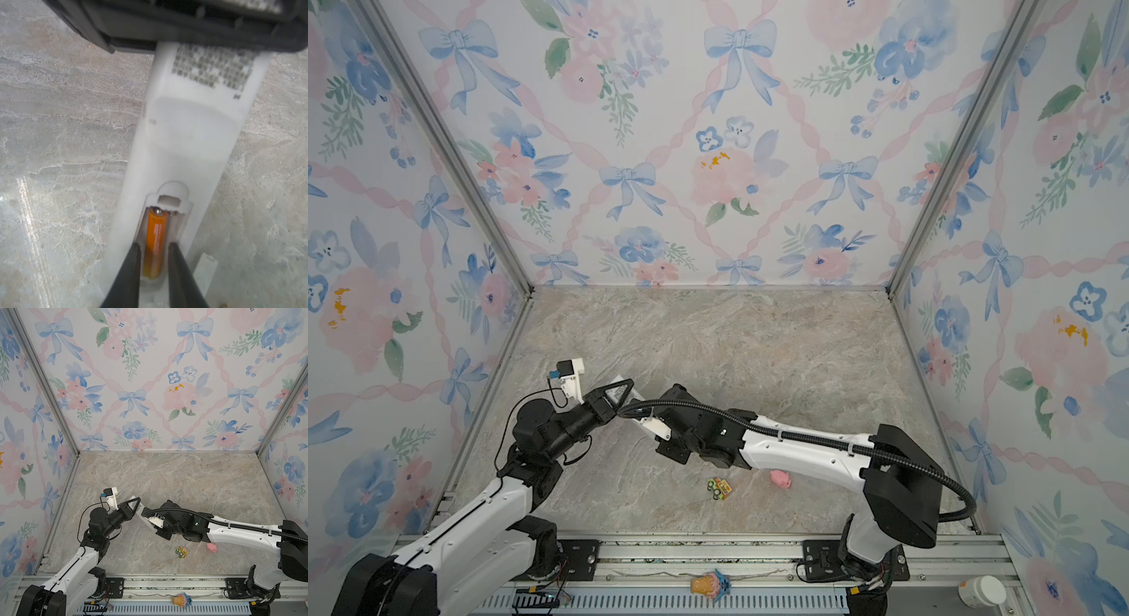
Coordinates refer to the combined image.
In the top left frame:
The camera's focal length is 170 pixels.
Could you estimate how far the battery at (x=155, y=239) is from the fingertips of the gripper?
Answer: 9 millimeters
